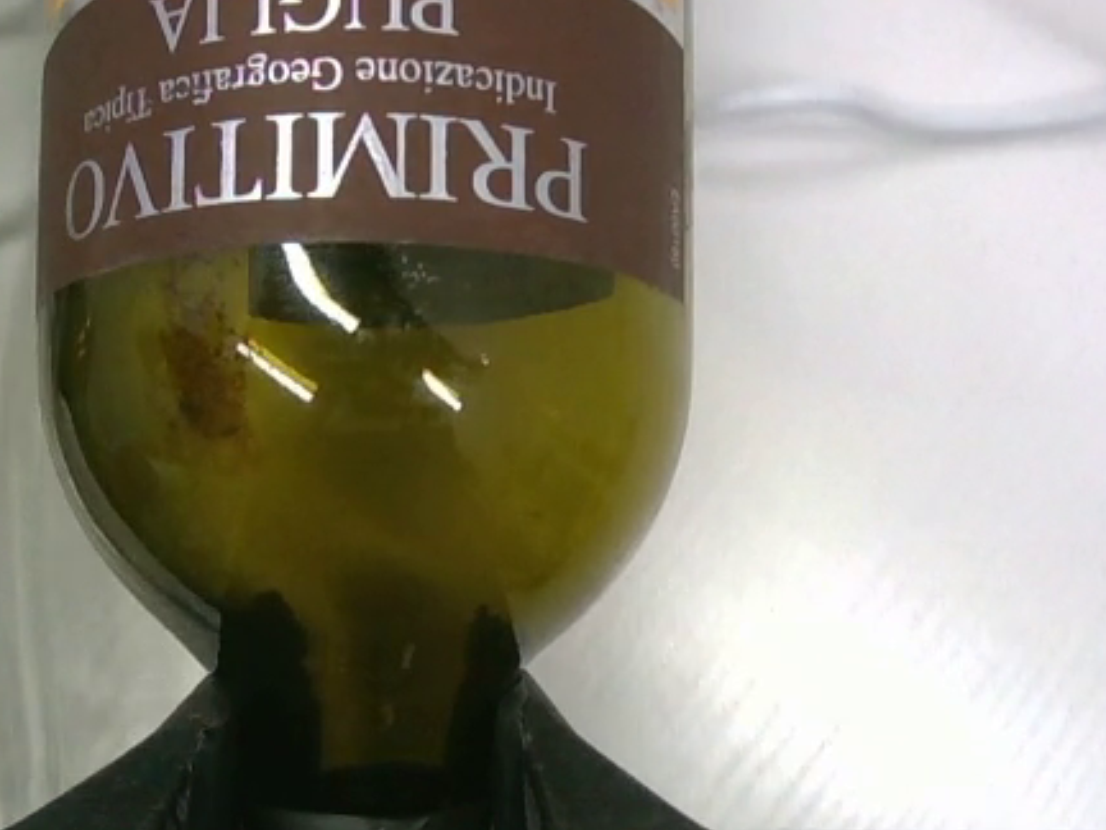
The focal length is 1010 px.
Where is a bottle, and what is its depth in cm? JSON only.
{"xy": [369, 175], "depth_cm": 8.5}
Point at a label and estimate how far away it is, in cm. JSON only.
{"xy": [262, 85], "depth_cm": 8.5}
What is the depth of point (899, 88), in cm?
18.1
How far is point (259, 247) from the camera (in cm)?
8.6
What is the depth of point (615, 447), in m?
0.101
